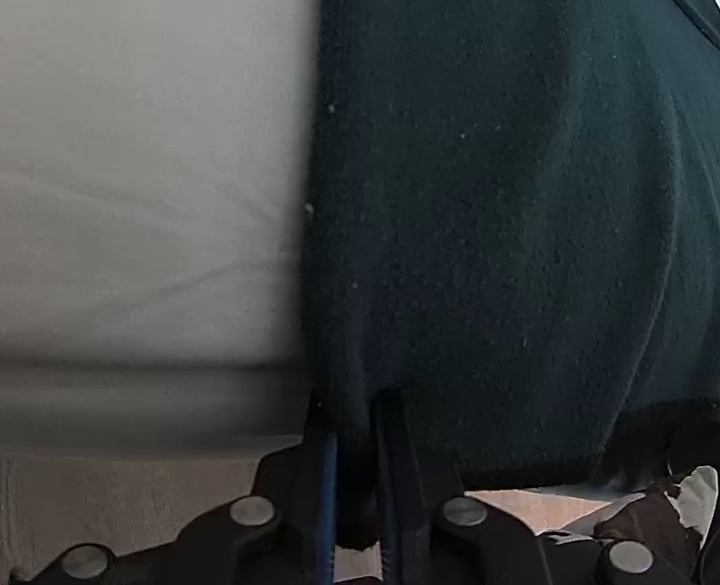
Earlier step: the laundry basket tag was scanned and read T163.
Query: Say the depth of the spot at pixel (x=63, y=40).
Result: 85 mm
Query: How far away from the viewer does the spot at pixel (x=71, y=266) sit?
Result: 87 mm
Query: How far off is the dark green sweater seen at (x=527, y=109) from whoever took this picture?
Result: 139 mm
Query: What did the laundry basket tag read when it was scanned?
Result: It read T163.
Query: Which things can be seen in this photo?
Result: A black gripper, a dark greenish cloth, a pale grey-white surface, a wooden-looking floor, and a brown and white item at the lower right.
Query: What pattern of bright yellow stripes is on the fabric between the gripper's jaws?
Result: No yellow stripes; it's plain and dark.
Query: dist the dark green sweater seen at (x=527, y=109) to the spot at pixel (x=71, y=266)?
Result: 120 mm
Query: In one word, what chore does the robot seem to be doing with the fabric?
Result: Folding
